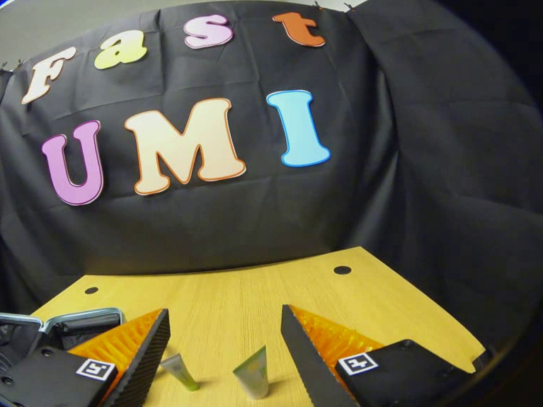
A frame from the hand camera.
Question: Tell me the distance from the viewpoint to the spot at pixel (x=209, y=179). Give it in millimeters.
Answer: About 678 millimeters.

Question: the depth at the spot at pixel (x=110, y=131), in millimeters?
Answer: I'd estimate 584 millimeters.

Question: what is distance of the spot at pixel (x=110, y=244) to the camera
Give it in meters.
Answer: Roughly 0.640 meters from the viewpoint.

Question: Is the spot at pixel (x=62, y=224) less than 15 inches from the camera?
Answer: No.

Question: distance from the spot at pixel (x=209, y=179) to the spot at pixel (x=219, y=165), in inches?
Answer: I get 2.2 inches.

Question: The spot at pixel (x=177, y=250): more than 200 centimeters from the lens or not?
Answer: No.

